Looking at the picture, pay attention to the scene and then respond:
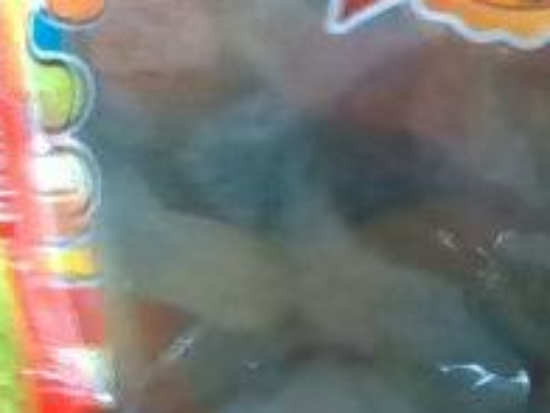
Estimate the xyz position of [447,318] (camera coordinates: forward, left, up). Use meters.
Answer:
(0.085, -0.016, -0.011)

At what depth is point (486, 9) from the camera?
0.081 metres

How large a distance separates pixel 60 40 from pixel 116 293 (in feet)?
0.081

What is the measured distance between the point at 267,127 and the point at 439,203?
0.018 meters

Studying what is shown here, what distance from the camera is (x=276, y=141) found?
0.088m

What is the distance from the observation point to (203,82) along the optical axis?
0.089 meters

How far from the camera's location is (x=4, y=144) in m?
0.094

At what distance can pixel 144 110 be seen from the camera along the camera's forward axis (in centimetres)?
9.0

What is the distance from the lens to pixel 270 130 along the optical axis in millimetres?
88

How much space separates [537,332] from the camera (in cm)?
8.3

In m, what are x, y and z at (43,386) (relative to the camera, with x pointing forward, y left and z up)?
(0.095, 0.022, -0.017)

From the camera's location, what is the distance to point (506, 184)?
83 mm

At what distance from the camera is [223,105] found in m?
0.089

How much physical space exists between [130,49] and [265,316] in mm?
28

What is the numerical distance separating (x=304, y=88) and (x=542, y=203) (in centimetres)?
2.5

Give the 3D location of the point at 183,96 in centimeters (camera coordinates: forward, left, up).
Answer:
(8.9, 0.8, 1.1)

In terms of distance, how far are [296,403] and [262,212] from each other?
0.018 metres
